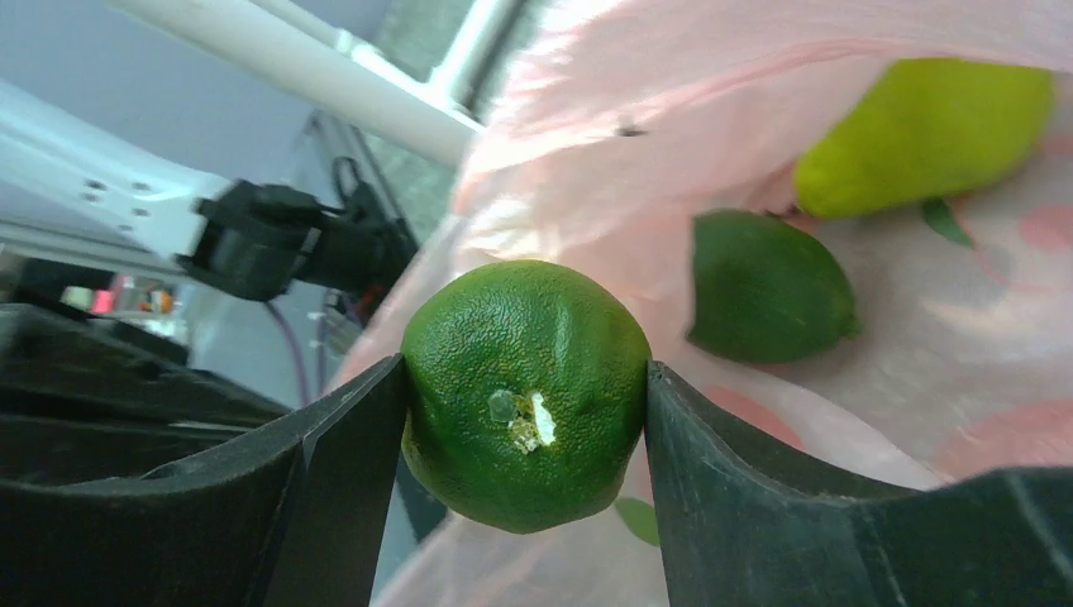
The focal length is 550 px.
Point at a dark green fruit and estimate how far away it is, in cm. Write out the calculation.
Position in the image: (763, 290)
Endpoints: (693, 284), (851, 291)
Size in the image = √((851 - 693)² + (291 - 284)²) = 158 px
True size ≈ 6.3 cm
Depth = focal length · true size / size in the image = 550 · 6.3 / 158 = 21.9 cm
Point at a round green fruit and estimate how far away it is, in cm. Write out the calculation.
Position in the image: (525, 392)
Endpoints: (525, 259), (525, 533)
Size in the image = 533 - 259 = 274 px
True size ≈ 6.6 cm
Depth = focal length · true size / size in the image = 550 · 6.6 / 274 = 13.2 cm
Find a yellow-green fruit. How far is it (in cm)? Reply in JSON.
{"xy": [930, 127], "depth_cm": 18.6}
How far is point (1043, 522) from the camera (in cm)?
3.2
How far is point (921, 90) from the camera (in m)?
0.182
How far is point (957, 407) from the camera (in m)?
0.206
